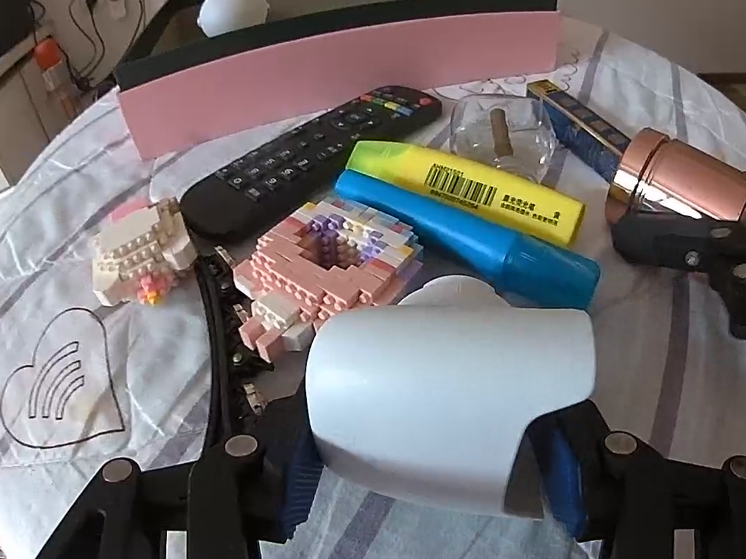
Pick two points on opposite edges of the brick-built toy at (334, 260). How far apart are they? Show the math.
True span ~ 6.2 cm
Edges: (237, 312), (404, 224)
Span in the image = sqrt((404 - 237)**2 + (312 - 224)**2) = 189 px
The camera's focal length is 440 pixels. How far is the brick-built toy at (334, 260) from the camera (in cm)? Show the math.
Distance from the camera = focal length * true span / span in the image = 440 * 6.2 / 189 = 14.4 cm
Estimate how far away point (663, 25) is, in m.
1.705
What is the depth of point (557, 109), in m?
0.213
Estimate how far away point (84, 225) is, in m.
0.172
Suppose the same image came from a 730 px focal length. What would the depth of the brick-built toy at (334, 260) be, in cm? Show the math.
Distance from the camera = focal length * true span / span in the image = 730 * 6.2 / 189 = 23.9 cm
